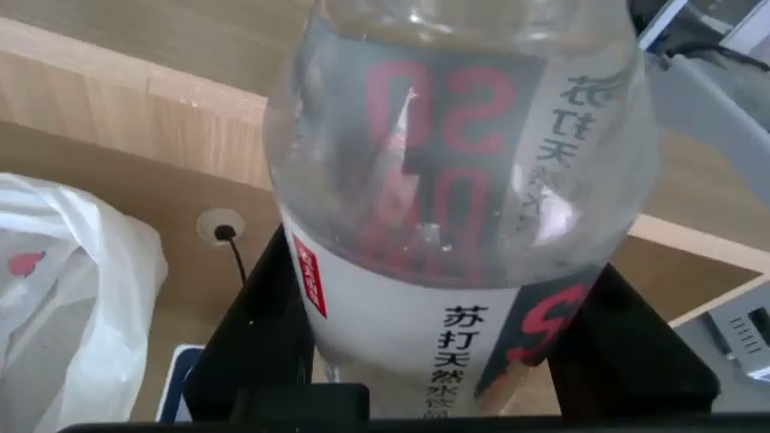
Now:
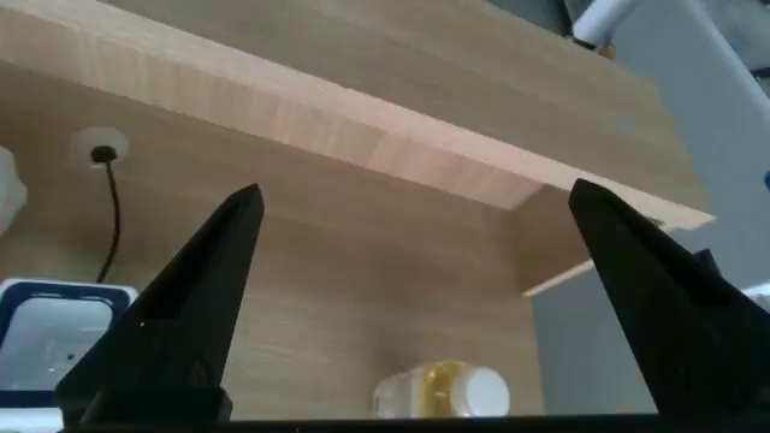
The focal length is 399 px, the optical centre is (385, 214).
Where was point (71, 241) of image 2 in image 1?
[206, 311]
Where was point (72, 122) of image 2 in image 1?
[197, 205]
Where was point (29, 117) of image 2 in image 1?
[163, 203]
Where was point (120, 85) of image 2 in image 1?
[237, 172]
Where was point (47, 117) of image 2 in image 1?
[177, 202]
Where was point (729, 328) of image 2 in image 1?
on the gripper
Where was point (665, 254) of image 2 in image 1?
on the gripper
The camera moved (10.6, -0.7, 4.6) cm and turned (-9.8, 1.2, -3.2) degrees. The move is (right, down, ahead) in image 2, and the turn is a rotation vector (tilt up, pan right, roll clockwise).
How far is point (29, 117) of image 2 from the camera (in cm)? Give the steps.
In image 1: (163, 203)
Lens distortion: small
Without the rotation = (163, 203) rotated by (9.8, -1.2, 3.2) degrees = (150, 120)
Disparity in x = 150 − 29 = 121 px
Pixels from centre = 150 − 385 = -235 px
Depth = (focal length × move right − pixels from centre × move ahead) / disparity = (399 × 10.6 − (-235) × 4.6) / 121 = (4229.4 − (-1081)) / 121 = 5310.4 / 121 = 43.9 cm
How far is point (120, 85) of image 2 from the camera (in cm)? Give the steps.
In image 1: (237, 172)
Lens distortion: small
Without the rotation = (237, 172) rotated by (9.8, -1.2, 3.2) degrees = (227, 91)
Disparity in x = 227 − 120 = 107 px
Pixels from centre = 227 − 385 = -158 px
Depth = (focal length × move right − pixels from centre × move ahead) / disparity = (399 × 10.6 − (-158) × 4.6) / 107 = (4229.4 − (-726.8)) / 107 = 4956.2 / 107 = 46.3 cm
